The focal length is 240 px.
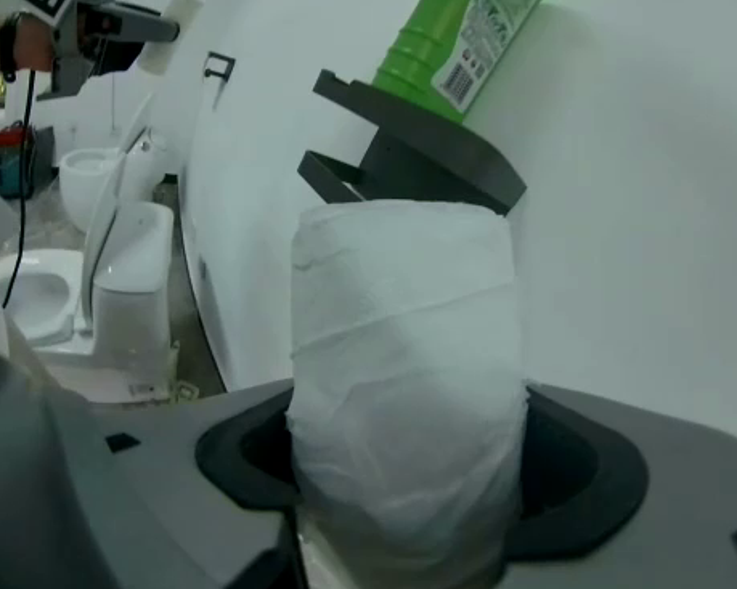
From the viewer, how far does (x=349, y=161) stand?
0.861ft

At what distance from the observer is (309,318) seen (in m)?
0.087

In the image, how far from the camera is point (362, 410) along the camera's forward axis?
0.075 metres

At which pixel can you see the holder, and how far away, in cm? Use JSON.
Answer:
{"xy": [413, 166], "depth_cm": 20.3}

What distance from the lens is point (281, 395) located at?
86 mm

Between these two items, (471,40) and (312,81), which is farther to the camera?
(312,81)

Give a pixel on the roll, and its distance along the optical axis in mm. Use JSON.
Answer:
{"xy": [408, 398], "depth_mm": 72}

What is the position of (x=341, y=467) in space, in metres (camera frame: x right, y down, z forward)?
(-0.011, 0.058, 0.075)

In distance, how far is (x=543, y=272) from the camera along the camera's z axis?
0.468ft

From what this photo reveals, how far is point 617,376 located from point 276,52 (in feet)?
2.574

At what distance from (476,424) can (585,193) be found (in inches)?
6.23

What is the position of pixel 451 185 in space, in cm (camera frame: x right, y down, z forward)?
(6.8, -9.1, 17.9)

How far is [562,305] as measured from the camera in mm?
136

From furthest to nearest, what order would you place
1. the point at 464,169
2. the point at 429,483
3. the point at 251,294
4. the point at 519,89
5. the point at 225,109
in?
the point at 225,109, the point at 251,294, the point at 519,89, the point at 464,169, the point at 429,483

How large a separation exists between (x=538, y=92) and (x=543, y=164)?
2.42 inches

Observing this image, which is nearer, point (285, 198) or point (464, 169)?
point (464, 169)

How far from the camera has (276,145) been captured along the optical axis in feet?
1.268

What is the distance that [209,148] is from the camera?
2.589 ft

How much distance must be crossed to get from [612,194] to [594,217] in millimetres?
20

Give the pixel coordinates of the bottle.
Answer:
(477, 4)
